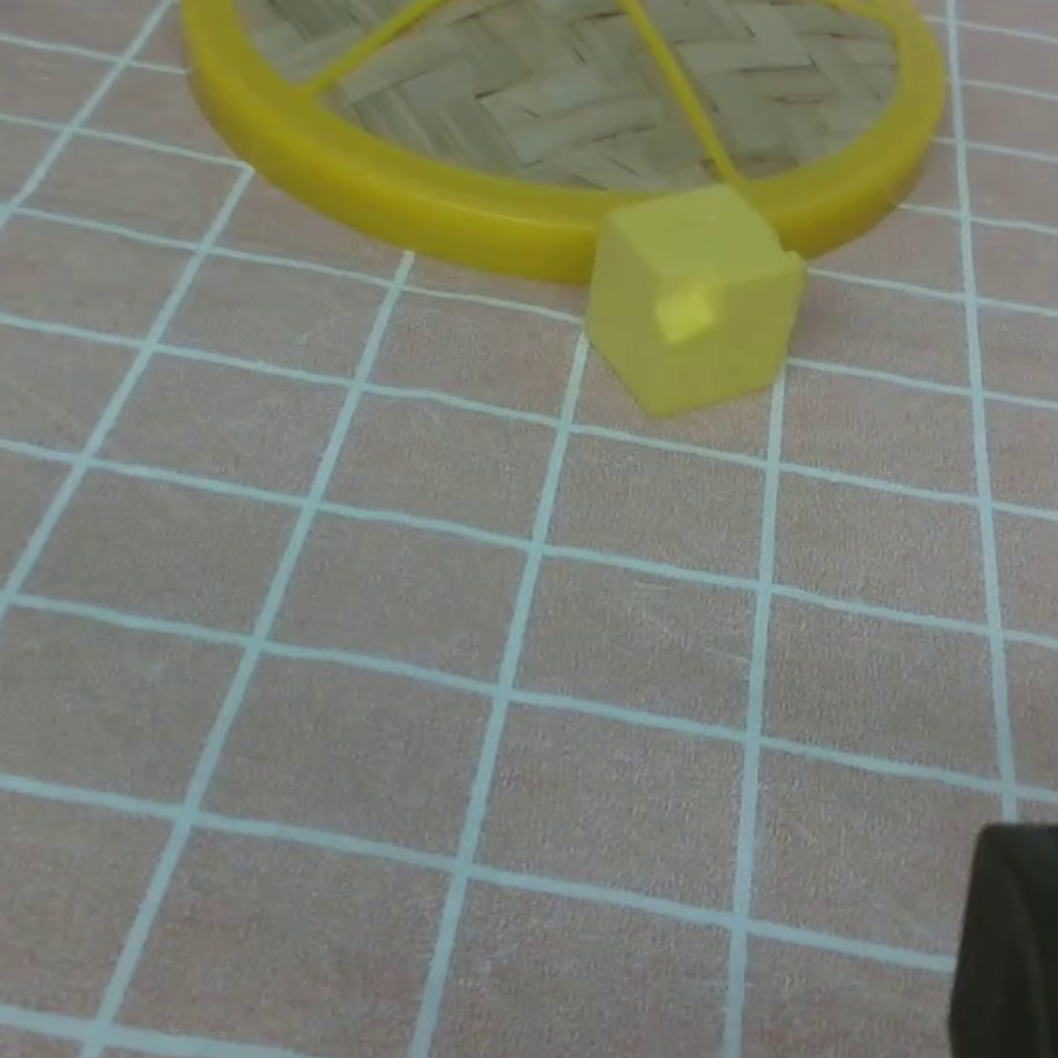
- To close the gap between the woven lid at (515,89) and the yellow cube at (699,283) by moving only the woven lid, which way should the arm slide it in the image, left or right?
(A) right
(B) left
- A
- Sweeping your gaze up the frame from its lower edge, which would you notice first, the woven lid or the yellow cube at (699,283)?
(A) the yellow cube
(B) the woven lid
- A
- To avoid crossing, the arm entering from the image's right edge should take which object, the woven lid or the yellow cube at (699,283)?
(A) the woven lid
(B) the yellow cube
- B
